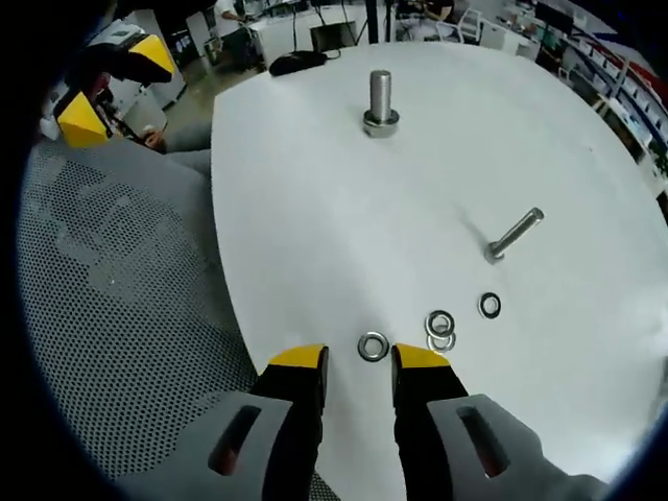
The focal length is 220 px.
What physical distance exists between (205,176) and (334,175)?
0.17 meters

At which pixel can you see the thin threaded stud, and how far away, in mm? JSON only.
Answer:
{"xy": [514, 233], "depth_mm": 110}

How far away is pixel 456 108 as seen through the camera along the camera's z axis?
8.65 inches

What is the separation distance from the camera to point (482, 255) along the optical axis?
144 mm

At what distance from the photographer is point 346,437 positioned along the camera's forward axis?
0.344 feet

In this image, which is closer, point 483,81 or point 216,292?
point 216,292

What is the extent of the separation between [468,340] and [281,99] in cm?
35.8

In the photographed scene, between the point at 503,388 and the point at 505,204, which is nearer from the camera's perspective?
the point at 503,388

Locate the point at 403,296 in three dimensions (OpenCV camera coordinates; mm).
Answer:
(35, 31, 139)

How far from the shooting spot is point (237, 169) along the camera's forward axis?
20.4 cm

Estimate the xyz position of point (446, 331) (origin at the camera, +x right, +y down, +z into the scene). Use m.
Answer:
(0.063, 0.053, 0.127)

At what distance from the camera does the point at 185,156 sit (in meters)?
0.55

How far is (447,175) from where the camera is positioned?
6.88 inches

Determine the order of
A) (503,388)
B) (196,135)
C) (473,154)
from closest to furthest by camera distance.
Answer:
(503,388) < (473,154) < (196,135)

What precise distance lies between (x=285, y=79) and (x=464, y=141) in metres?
0.32

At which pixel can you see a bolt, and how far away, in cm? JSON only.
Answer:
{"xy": [380, 103], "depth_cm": 16.8}

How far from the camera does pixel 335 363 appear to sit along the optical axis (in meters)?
0.13

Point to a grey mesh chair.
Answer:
(114, 314)

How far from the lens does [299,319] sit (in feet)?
0.46

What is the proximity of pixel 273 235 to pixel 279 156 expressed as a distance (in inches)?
3.65
